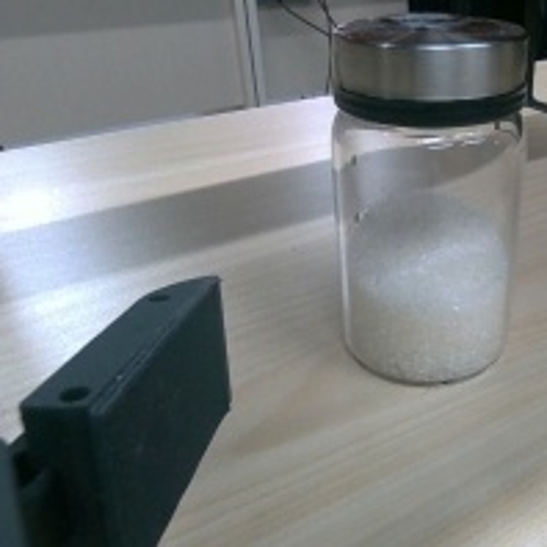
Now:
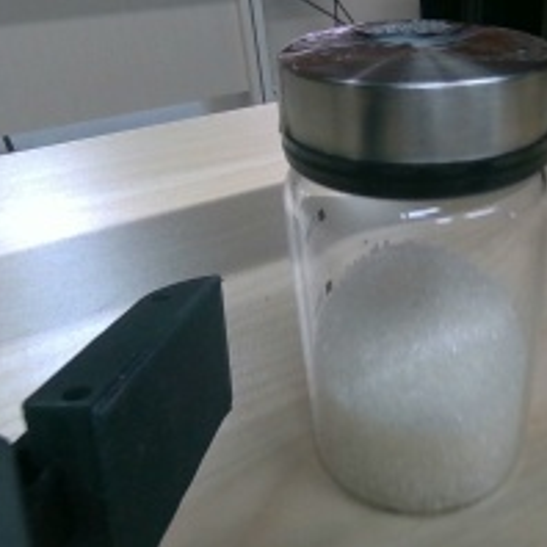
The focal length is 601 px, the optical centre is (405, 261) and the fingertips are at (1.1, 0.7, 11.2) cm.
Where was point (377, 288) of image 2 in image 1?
[394, 218]
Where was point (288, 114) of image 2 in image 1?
[341, 71]
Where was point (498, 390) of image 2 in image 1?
[486, 285]
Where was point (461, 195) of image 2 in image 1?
[459, 126]
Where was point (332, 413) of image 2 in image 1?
[362, 302]
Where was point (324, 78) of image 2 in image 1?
[369, 43]
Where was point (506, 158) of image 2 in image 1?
[491, 100]
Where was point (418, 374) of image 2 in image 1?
[427, 272]
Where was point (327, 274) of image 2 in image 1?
[356, 209]
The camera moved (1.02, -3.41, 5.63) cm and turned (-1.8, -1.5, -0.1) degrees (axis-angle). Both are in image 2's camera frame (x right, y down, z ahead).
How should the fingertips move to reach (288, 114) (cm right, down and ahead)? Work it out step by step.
In image 1: (341, 71)
Lens distortion: small
Corrected for the turn = (341, 71) rotated by (1.8, 1.5, 0.1) degrees = (357, 50)
Disparity in x = 357 - 288 = 69 px
Pixels from centre = 357 - 405 = -48 px
Depth = (focal length * move right - pixels from centre * move ahead) / disparity = (601 * 1.02 - (-48) * 5.63) / 69 = (613.02 - (-270.24)) / 69 = 883.26 / 69 = 12.8 cm
Right of the camera = (x - centre x) * depth / focal length = (288 - 405) * 12.8 / 601 = -2.5 cm
Down from the camera = (y - centre y) * depth / focal length = (114 - 261) * 12.8 / 601 = -3.1 cm
Offset = (right, down, depth) - fingertips = (-2.5, -3.1, 12.8) - (1.1, 0.7, 11.2) = (-3.6, -3.8, 1.6) cm
Would the fingertips close on that exact spot? no
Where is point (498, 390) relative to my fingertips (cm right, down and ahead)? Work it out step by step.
In image 1: (486, 285)
Lens distortion: small
Corrected for the turn = (486, 285) rotated by (1.8, 1.5, 0.1) degrees = (502, 266)
Disparity in y = 266 - 390 = -124 px
Pixels from centre = 266 - 261 = 5 px
Depth = (focal length * move down - pixels from centre * move ahead) / disparity = (601 * (-3.41) - 5 * 5.63) / (-124) = (-2049.41 - 28.15) / (-124) = -2077.56 / (-124) = 16.8 cm
Right of the camera = (x - centre x) * depth / focal length = (498 - 405) * 16.8 / 601 = 2.6 cm
Down from the camera = (y - centre y) * depth / focal length = (390 - 261) * 16.8 / 601 = 3.6 cm
Offset = (right, down, depth) - fingertips = (2.6, 3.6, 16.8) - (1.1, 0.7, 11.2) = (1.5, 2.9, 5.6) cm
Would the fingertips close on that exact spot? no
